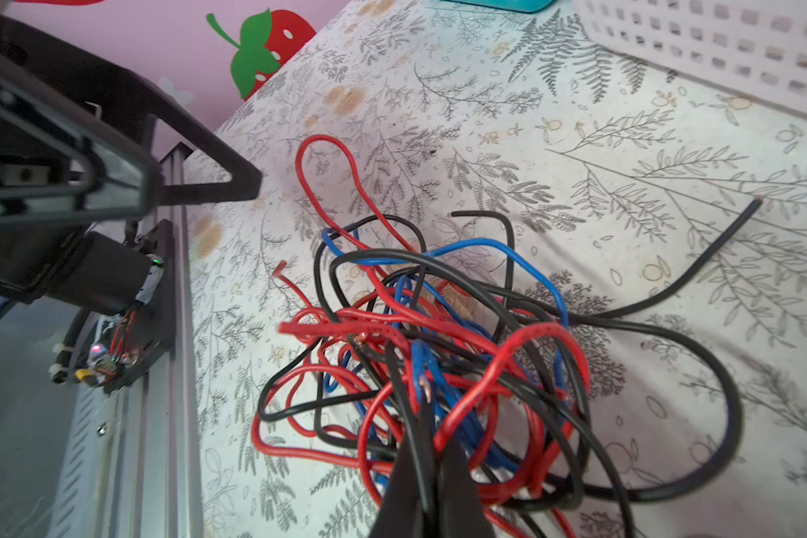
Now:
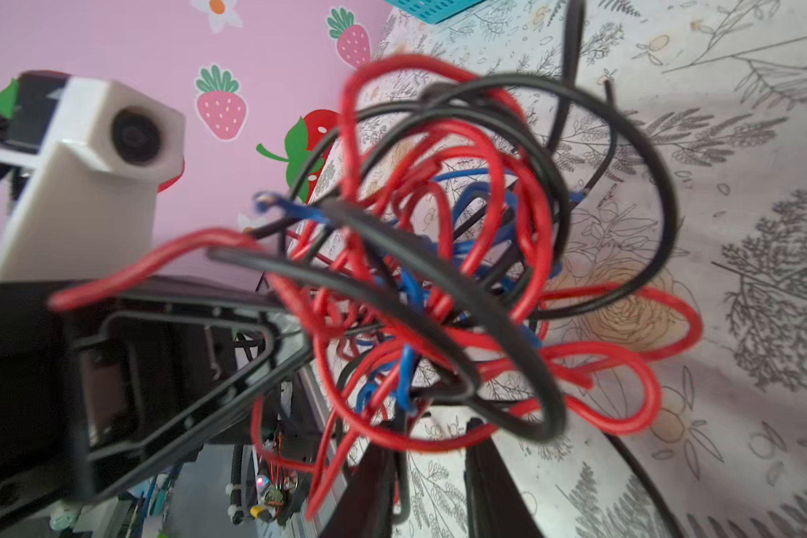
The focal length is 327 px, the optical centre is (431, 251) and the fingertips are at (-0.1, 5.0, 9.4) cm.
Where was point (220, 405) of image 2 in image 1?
[75, 256]
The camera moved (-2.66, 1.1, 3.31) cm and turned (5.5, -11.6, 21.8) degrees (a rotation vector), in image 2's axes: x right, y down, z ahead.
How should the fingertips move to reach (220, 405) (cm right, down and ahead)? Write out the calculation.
Same point in image 1: (75, 256)
Lens distortion: small, but non-square pixels can throw off triangulation
Depth by eye ≈ 10.9 cm
Right of the camera ≈ -7.1 cm
Down from the camera ≈ 4.8 cm
From the fingertips = (right, down, depth) - fingertips = (-7.1, 4.8, 10.9) - (-0.1, 5.0, 9.4) = (-7.0, -0.2, 1.5) cm
Is that point where the fingertips would close? no
